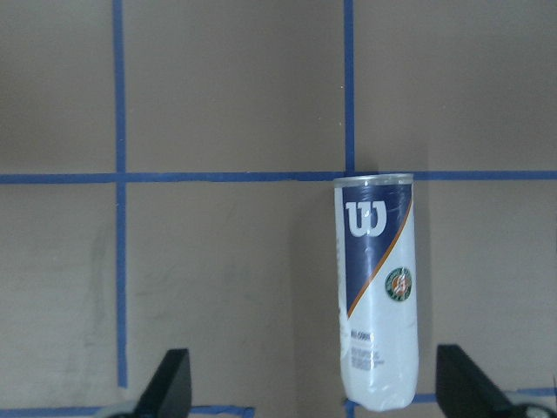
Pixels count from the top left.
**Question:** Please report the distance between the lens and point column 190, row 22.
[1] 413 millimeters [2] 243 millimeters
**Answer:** 1

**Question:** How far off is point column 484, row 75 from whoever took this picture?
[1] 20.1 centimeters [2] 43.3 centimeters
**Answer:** 2

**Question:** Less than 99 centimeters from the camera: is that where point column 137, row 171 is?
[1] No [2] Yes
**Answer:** 2

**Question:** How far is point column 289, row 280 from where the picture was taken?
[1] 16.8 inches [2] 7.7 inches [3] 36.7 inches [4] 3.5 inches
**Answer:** 1

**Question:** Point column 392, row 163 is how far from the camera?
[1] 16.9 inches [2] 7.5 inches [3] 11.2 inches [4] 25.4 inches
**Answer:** 1

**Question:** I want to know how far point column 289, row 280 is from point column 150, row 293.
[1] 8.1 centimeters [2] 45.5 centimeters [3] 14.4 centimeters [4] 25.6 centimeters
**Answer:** 3

